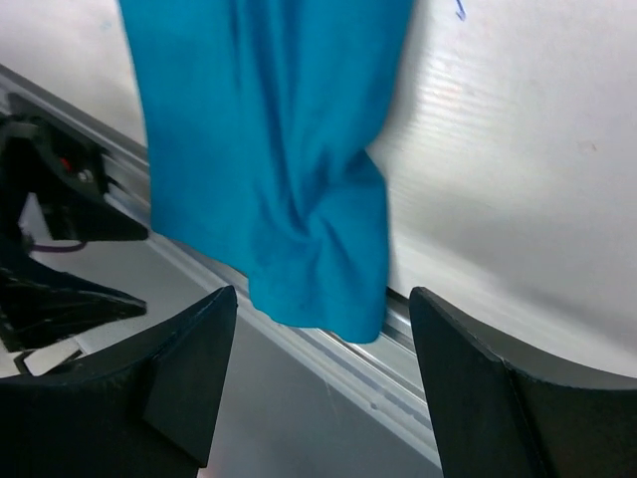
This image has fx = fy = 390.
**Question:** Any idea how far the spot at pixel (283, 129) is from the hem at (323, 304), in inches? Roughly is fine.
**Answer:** ~4 inches

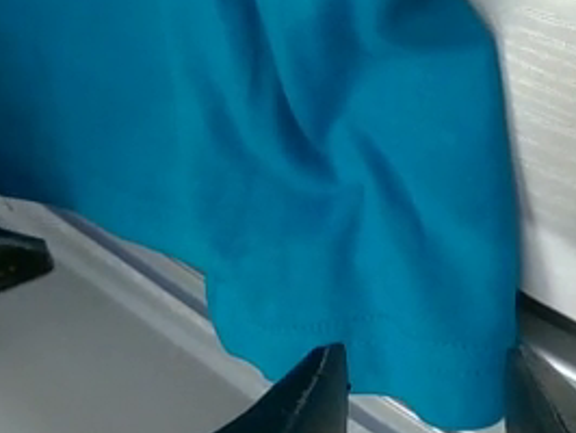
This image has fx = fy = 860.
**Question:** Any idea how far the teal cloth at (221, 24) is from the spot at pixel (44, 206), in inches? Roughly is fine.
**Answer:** ~7 inches

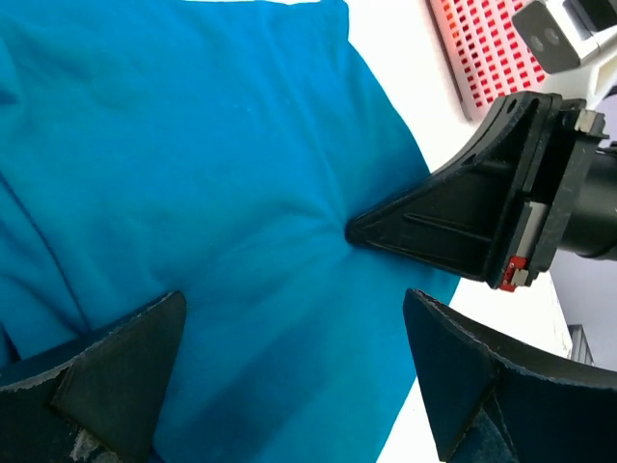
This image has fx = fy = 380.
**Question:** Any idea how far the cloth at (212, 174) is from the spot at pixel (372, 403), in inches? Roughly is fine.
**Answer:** ~6 inches

